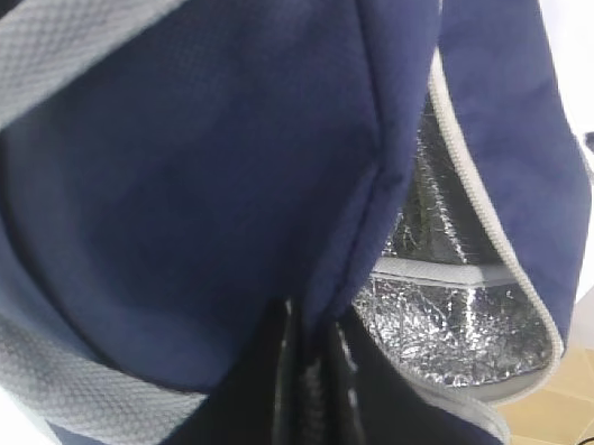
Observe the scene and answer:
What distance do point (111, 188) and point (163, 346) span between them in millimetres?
39

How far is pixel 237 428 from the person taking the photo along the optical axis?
0.240 ft

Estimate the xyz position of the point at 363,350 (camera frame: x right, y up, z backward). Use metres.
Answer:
(0.011, -0.022, -0.095)

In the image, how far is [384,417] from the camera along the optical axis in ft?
0.251

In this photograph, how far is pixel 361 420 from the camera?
0.247 feet

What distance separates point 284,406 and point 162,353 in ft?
0.182

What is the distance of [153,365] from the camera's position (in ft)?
0.435

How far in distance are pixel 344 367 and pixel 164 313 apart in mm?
53

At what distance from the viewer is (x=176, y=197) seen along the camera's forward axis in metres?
0.125

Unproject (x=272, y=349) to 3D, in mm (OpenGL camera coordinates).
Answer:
(-4, -22, -95)

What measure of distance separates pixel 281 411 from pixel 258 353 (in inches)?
0.52

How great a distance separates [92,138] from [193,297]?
0.042m

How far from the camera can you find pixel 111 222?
0.414 feet

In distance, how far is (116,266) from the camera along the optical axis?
128mm

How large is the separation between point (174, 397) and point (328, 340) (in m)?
0.046

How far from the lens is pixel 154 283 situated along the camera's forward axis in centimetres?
12.9

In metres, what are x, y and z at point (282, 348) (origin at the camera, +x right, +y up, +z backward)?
(-0.002, -0.021, -0.096)

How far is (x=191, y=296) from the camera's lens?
5.11 inches
